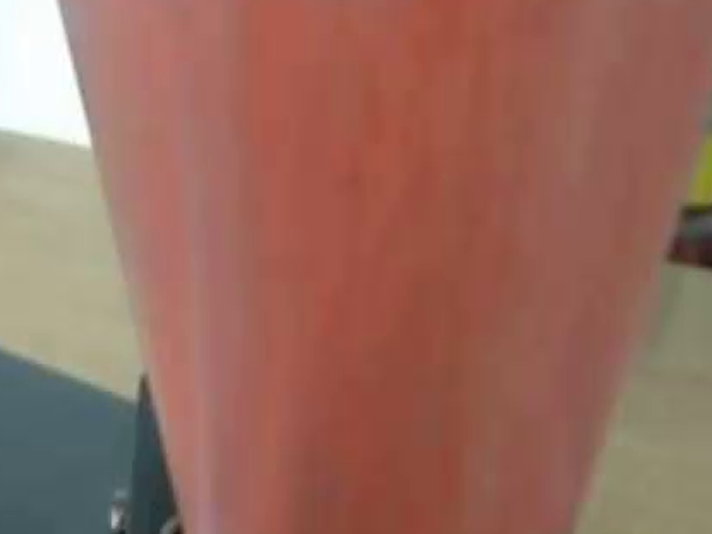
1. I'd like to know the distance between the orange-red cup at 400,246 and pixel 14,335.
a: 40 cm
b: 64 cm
a
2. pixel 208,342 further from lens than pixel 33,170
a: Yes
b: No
b
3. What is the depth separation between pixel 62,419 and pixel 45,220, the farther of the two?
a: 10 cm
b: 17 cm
b
